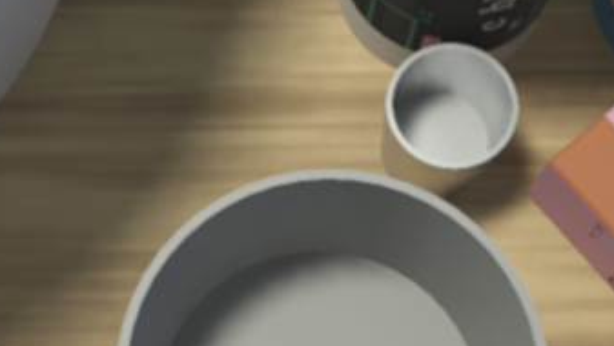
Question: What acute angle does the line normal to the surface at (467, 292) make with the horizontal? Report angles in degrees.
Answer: 4°.

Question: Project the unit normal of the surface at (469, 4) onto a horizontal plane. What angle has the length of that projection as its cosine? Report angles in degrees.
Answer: 0°.

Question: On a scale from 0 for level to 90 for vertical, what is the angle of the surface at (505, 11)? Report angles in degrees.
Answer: 90°.

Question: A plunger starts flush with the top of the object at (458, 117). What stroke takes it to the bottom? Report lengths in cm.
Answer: 2.6 centimeters.

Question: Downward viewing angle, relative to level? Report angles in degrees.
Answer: 72°.

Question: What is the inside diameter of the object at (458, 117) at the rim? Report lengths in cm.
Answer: 2.9 centimeters.

